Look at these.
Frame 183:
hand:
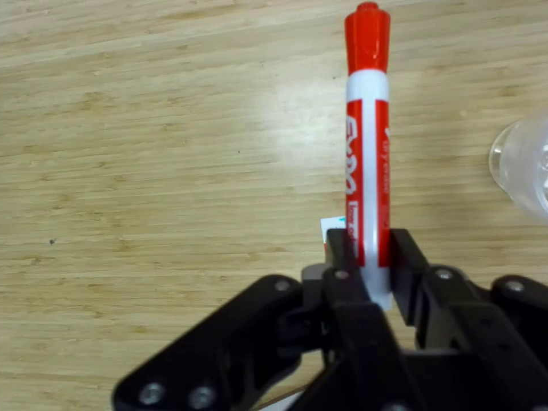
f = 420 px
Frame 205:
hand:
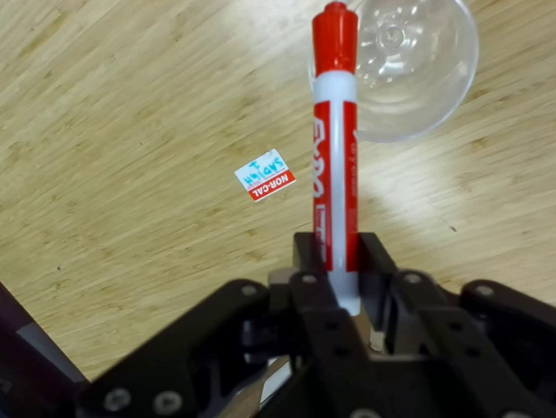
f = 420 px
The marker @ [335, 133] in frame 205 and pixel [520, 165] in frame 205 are 26.1 cm apart.
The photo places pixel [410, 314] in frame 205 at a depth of 11.3 cm.
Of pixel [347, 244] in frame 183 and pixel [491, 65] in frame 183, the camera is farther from pixel [491, 65] in frame 183.
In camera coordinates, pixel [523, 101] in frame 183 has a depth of 33.2 cm.
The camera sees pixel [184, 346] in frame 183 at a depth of 9.6 cm.
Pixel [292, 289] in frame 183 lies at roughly 11.8 cm from the camera.
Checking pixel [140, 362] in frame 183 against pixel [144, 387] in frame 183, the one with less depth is pixel [144, 387] in frame 183.
